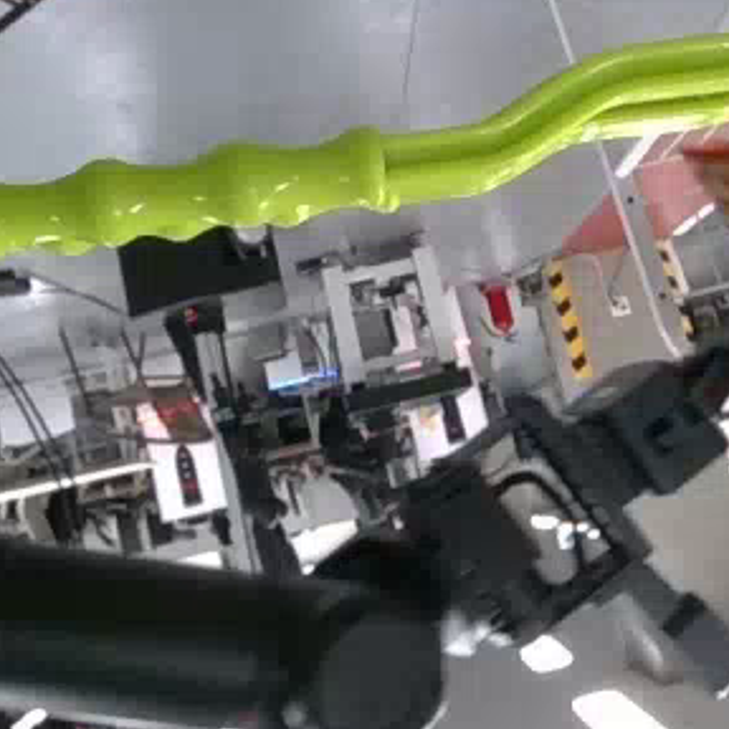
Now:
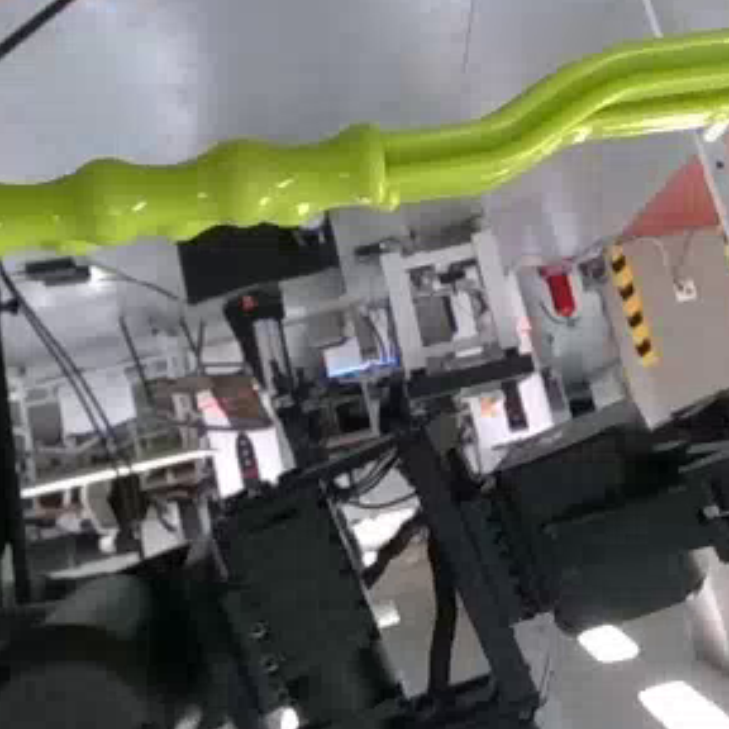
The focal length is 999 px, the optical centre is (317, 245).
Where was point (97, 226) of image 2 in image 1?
moved
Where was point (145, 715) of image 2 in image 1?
moved
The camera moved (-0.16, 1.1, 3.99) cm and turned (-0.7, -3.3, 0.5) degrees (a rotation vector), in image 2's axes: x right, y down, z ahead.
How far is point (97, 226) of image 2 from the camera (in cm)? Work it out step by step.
In image 1: it moved, so can't triangulate
Estimated depth ≈ 16.3 cm
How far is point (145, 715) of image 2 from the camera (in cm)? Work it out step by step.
In image 1: it moved, so can't triangulate
Estimated depth ≈ 31.8 cm
